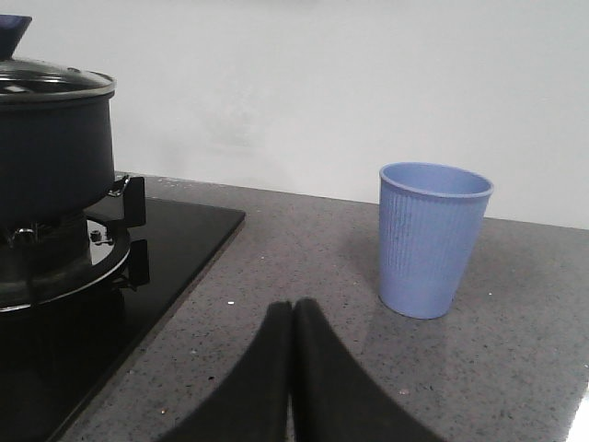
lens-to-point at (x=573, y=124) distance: 0.519 m
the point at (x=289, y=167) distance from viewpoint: 0.596 m
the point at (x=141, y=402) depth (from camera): 0.258 m
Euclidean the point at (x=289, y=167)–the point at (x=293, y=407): 0.506 m
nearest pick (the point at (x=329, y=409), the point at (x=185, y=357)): The point at (x=329, y=409)
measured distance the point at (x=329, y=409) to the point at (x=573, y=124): 0.565 m
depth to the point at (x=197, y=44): 0.559 m
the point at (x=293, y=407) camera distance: 0.100 m
